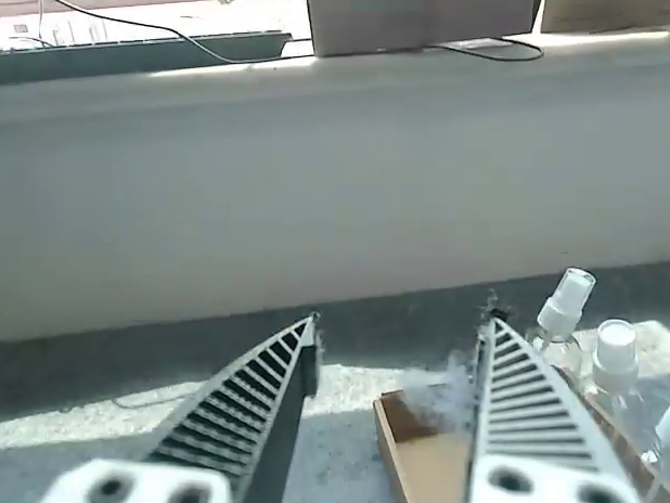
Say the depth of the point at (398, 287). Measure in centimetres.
approximately 54.7 cm

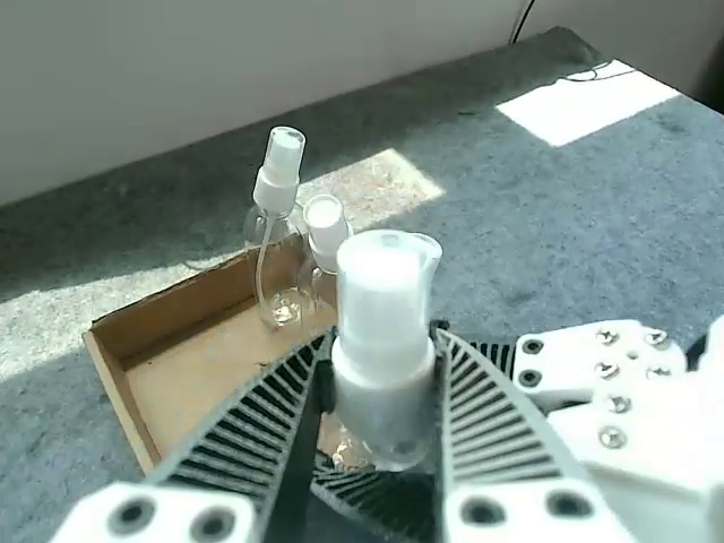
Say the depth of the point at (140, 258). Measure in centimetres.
approximately 38.7 cm

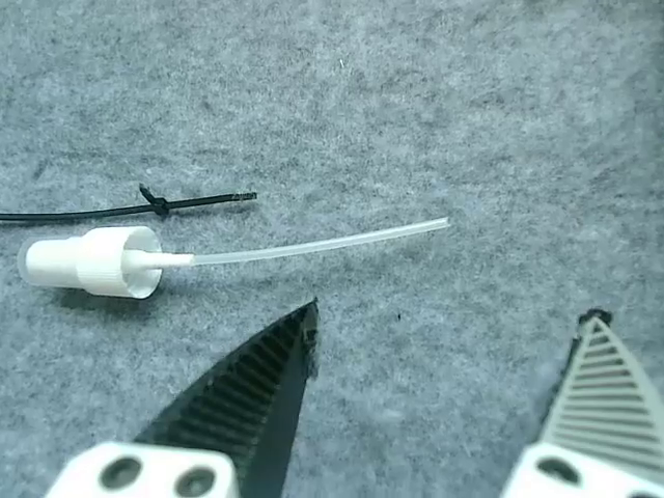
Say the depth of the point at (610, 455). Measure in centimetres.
approximately 7.7 cm

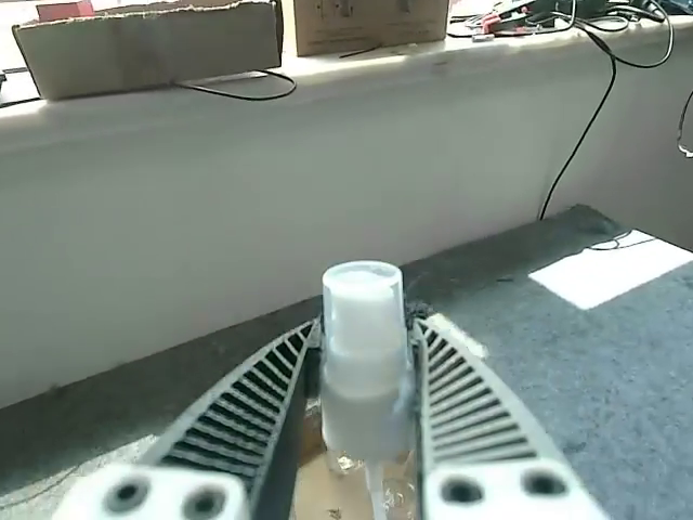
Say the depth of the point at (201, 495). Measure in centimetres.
approximately 7.5 cm

